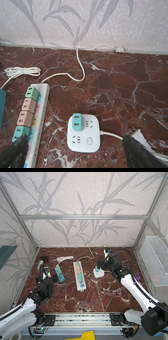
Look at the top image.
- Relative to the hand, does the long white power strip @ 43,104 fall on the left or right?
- Left
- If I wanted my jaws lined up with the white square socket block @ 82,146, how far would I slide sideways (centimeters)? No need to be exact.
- Right 3 centimeters
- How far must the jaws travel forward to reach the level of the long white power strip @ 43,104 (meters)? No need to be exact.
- Roughly 0.23 meters
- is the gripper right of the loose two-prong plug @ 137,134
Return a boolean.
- False
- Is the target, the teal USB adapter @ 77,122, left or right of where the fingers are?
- Right
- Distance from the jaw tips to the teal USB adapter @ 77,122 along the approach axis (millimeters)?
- Roughly 129 millimeters
